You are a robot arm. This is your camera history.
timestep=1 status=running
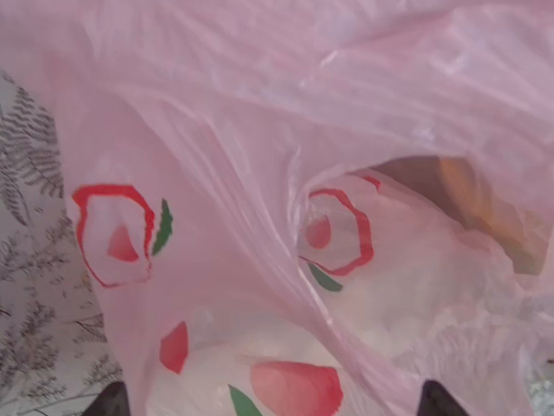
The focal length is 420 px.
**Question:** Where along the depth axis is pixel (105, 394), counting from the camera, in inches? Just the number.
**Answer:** 3.5

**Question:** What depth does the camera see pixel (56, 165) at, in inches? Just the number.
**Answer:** 11.5

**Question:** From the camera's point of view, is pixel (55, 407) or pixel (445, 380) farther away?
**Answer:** pixel (445, 380)

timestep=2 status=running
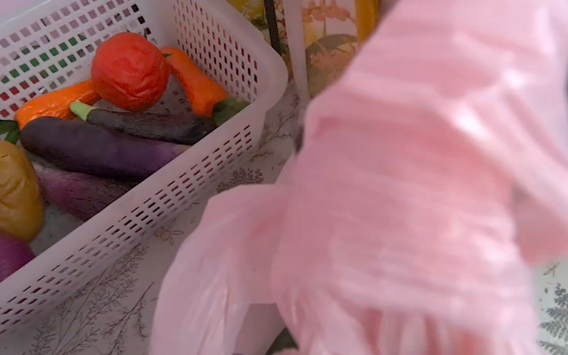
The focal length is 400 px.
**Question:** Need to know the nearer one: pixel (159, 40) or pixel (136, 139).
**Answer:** pixel (136, 139)

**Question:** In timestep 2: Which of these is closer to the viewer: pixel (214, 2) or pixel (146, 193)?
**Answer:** pixel (146, 193)

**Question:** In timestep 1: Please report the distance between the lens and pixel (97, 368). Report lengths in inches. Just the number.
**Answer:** 10.4

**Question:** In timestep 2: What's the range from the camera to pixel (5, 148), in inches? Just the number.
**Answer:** 14.2

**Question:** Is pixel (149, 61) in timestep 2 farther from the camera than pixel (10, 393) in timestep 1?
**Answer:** Yes

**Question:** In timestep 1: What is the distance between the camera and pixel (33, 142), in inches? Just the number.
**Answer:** 11.5

